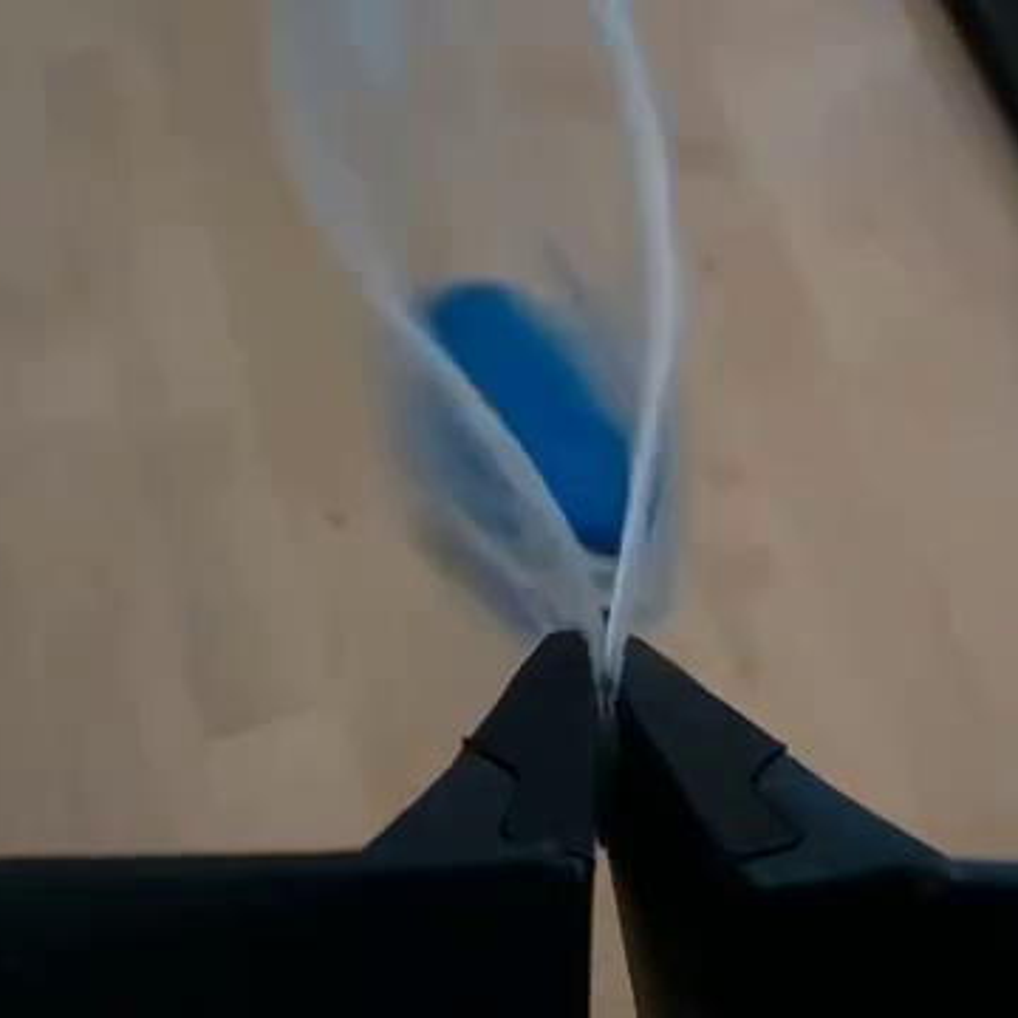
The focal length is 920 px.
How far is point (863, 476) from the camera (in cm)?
34.2
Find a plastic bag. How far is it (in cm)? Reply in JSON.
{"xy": [470, 123], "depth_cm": 36.4}
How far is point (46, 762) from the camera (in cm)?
27.7
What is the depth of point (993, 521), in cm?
34.4
